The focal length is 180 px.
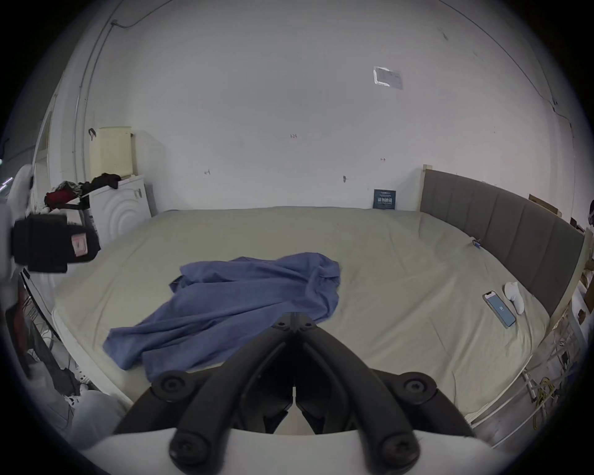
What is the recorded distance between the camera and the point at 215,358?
0.800ft

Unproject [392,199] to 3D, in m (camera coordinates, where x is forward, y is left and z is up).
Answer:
(1.136, -0.688, 0.275)

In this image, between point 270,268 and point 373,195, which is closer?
point 270,268

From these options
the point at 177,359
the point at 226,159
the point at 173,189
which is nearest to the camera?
the point at 177,359

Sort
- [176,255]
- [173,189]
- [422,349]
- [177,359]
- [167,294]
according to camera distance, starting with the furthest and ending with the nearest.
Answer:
[173,189]
[176,255]
[167,294]
[422,349]
[177,359]

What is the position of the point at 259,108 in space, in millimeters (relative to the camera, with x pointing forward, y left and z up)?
(929, 244, 848)

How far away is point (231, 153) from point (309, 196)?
2.026ft

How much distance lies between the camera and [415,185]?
1080 mm

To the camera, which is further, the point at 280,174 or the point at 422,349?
the point at 280,174

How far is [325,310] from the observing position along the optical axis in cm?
34.2

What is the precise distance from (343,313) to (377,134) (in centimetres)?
113.6

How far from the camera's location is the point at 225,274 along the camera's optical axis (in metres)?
0.418

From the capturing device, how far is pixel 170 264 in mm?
501

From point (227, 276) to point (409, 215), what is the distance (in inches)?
40.12

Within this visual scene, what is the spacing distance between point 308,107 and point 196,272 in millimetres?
1110

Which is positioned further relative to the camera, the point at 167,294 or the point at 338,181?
the point at 338,181

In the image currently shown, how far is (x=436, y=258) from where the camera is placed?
19.19 inches

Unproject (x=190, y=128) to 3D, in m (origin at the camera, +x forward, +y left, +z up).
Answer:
(0.977, 0.787, 0.806)

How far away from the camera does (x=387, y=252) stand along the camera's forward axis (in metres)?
0.555

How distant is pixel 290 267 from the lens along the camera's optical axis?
0.431 meters

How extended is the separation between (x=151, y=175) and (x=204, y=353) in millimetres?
1604

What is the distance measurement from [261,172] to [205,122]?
57.9cm

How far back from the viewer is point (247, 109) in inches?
36.70
